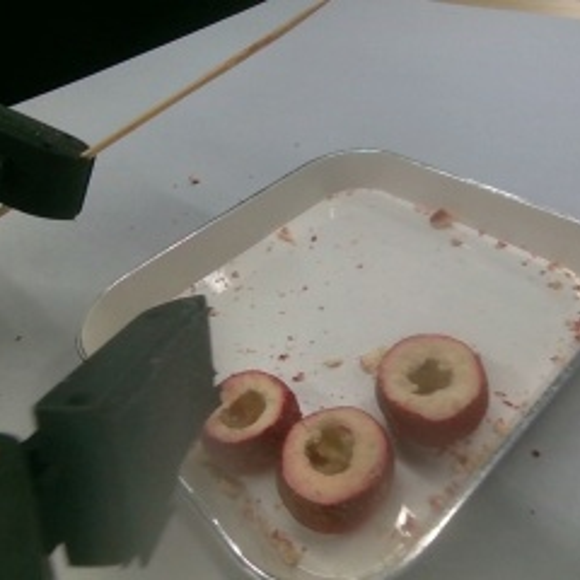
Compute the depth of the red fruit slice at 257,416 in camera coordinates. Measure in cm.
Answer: 15.1 cm
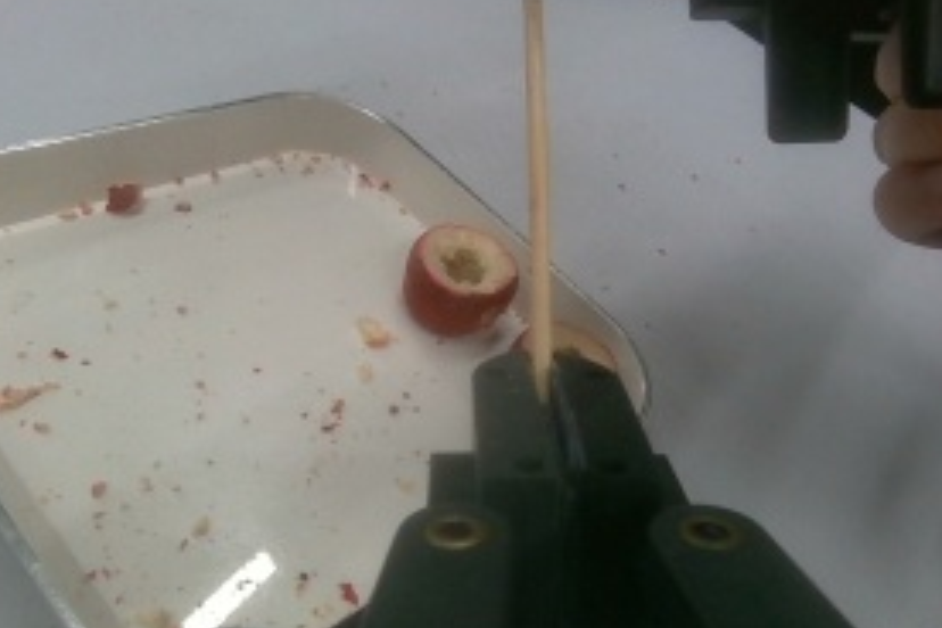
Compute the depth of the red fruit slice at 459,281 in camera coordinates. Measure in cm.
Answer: 20.6 cm
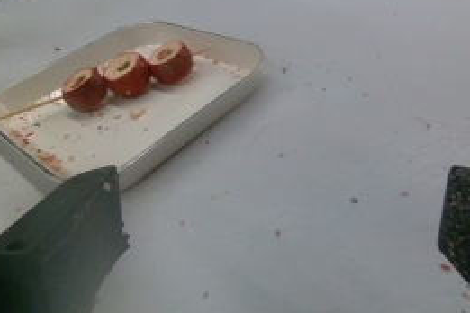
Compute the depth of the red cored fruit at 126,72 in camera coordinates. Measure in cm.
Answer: 24.6 cm
